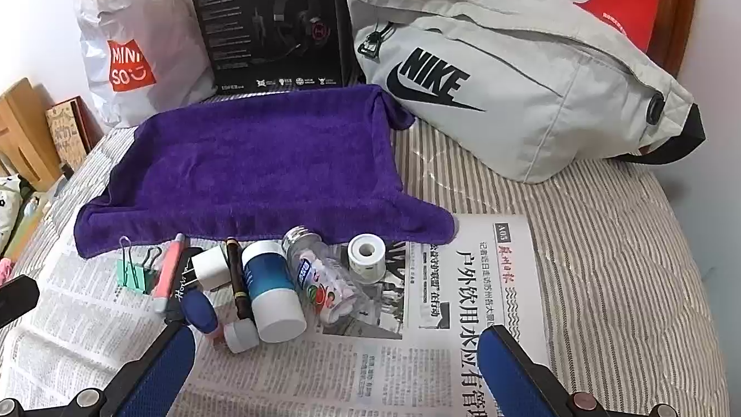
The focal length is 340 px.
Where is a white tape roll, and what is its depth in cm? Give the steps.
Location: (367, 256)
Edges: (366, 234), (366, 285)
Span in the image = 285 - 234 = 51 px
Physical span ≈ 4.1 cm
Distance = focal length · physical span / span in the image = 340 · 4.1 / 51 = 27.3 cm
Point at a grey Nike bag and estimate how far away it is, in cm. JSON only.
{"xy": [512, 75], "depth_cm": 26.2}
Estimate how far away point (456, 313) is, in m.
0.244
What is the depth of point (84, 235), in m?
0.305
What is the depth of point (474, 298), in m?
0.248
